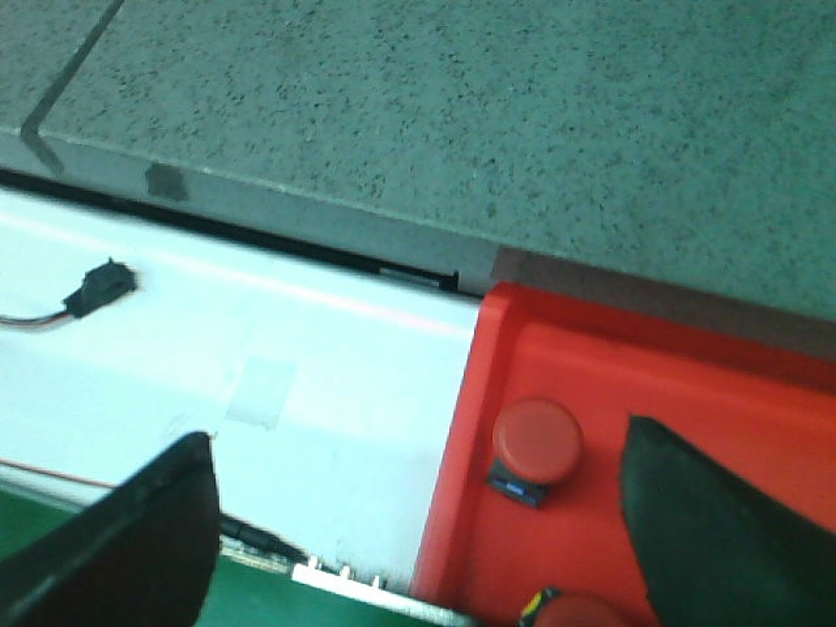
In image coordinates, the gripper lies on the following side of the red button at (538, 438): left.
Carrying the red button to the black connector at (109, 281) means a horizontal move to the left in the frame.
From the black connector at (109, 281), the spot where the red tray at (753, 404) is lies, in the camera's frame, 371mm right, 69mm down and 35mm back.
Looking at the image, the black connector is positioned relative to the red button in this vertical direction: up.
